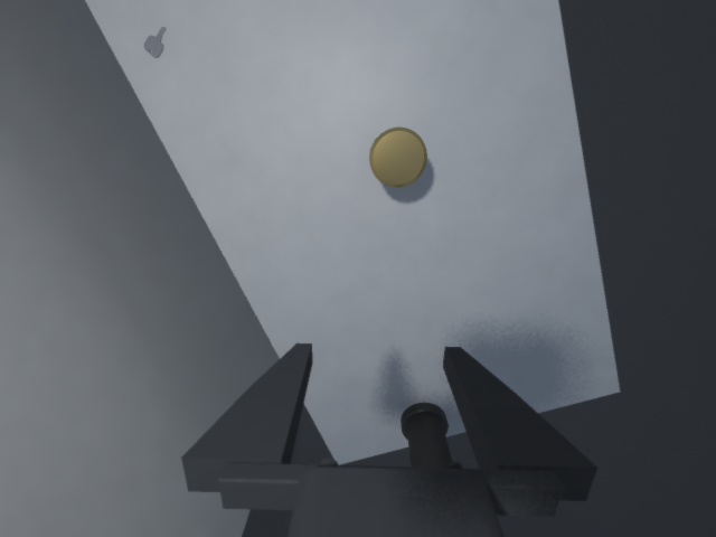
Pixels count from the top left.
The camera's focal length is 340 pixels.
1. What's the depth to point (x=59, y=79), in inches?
around 24.2 inches
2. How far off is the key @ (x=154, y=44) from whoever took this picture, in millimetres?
around 457 millimetres
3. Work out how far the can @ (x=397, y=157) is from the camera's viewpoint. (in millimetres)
around 385 millimetres
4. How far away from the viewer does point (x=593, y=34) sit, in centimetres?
around 113.2 centimetres
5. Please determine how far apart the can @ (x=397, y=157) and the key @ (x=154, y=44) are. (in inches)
around 14.6 inches
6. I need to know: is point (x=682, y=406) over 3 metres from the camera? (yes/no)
no
